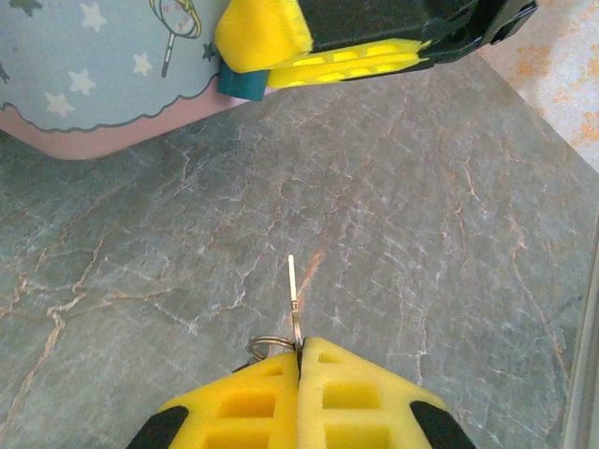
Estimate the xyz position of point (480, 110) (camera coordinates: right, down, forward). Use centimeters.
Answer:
(23.3, -14.4, 45.8)

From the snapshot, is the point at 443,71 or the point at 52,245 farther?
the point at 443,71

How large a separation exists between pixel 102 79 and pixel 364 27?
0.077 meters

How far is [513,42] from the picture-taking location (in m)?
0.578

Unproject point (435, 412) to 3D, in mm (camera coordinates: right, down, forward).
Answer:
(23, 31, 60)

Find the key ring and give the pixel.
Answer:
[265,348]

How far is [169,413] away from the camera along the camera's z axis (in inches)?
2.46

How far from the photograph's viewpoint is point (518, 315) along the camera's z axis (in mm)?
281

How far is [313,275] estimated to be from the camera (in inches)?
8.29

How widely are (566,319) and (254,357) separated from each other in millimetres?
287

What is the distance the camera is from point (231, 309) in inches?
7.01

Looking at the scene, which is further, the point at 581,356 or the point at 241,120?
the point at 581,356

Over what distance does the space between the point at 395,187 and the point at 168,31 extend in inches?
8.45

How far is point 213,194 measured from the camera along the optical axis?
0.207m

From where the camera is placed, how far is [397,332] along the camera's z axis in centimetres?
21.8

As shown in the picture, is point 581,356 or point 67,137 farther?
point 581,356

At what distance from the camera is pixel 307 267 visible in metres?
0.211
